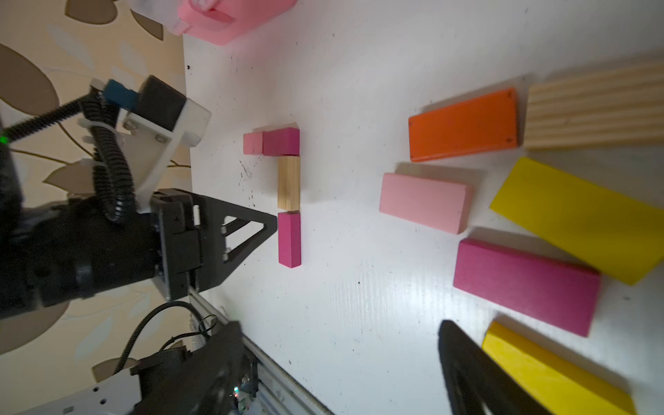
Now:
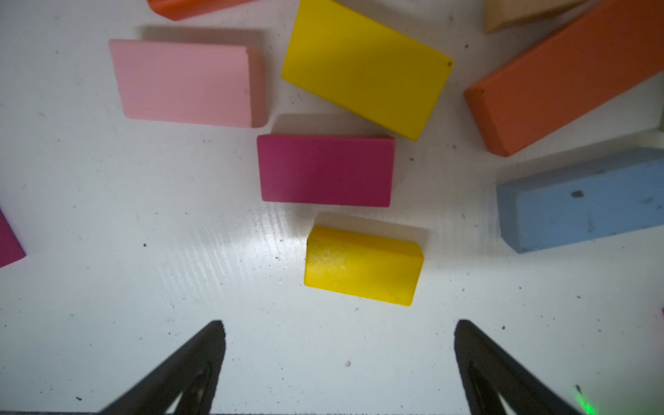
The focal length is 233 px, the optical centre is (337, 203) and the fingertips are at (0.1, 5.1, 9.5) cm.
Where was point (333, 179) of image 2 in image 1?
[524, 291]
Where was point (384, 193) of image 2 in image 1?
[582, 322]
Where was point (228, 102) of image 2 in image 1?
[444, 216]
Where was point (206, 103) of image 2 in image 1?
[428, 215]
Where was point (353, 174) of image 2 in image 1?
[548, 293]
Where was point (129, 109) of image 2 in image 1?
[381, 208]
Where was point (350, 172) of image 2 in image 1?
[544, 290]
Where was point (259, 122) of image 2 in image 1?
[461, 230]
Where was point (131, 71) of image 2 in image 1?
[390, 190]
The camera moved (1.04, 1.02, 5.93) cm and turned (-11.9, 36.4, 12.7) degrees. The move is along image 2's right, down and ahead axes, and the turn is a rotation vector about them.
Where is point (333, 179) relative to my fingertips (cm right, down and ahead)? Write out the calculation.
In image 1: (524, 291)
Lens distortion: small, but non-square pixels can throw off triangulation
Depth ≈ 10.6 cm
Right of the camera = (x − centre x) × depth / focal length = (333 − 337) × 10.6 / 233 = -0.2 cm
Down from the camera = (y − centre y) × depth / focal length = (179 − 203) × 10.6 / 233 = -1.1 cm
From the fingertips = (right, down, depth) − fingertips = (-0.2, -1.1, 10.6) − (0.1, 5.1, 9.5) = (-0.3, -6.2, 1.1) cm
If I closed now, would that point be between the fingertips? no
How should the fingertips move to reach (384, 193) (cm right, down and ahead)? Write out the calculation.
In image 1: (582, 322)
Lens distortion: small, but non-square pixels can throw off triangulation
Depth ≈ 10.6 cm
Right of the camera = (x − centre x) × depth / focal length = (384 − 337) × 10.6 / 233 = 2.1 cm
Down from the camera = (y − centre y) × depth / focal length = (193 − 203) × 10.6 / 233 = -0.5 cm
From the fingertips = (right, down, depth) − fingertips = (2.1, -0.5, 10.6) − (0.1, 5.1, 9.5) = (2.0, -5.6, 1.1) cm
If I closed now, would that point be between the fingertips? no
